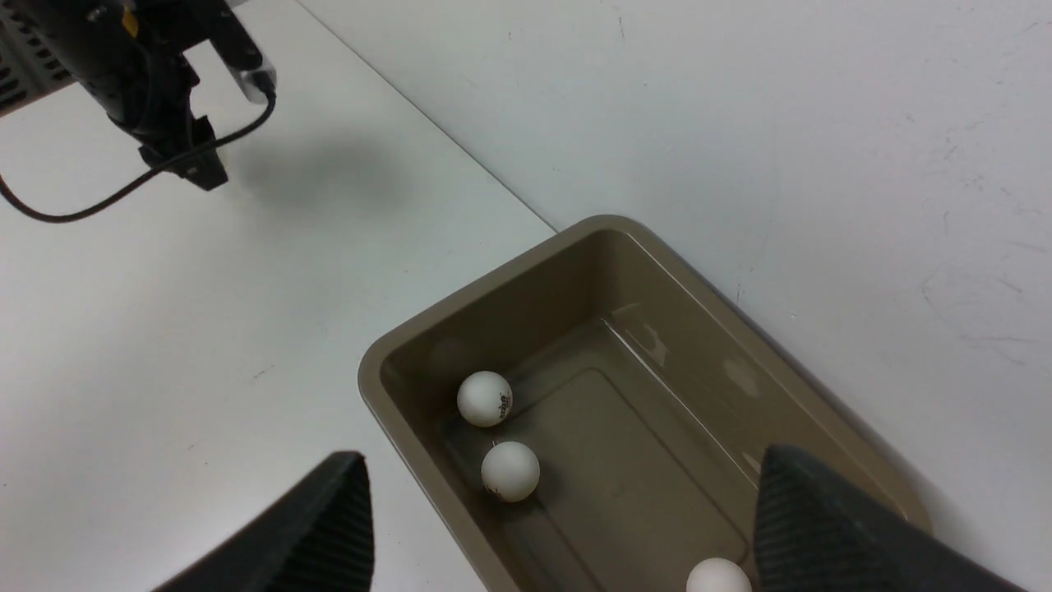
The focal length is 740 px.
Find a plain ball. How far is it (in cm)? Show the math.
Position in the image: (509, 463)
Edges: (510, 441), (510, 501)
Apparent size = 501 - 441 = 60 px
Physical size ≈ 3.9 cm
Distance from the camera = focal length * physical size / apparent size = 740 * 3.9 / 60 = 48.1 cm
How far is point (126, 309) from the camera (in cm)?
61.1
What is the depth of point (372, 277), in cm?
62.9
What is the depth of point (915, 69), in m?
0.314
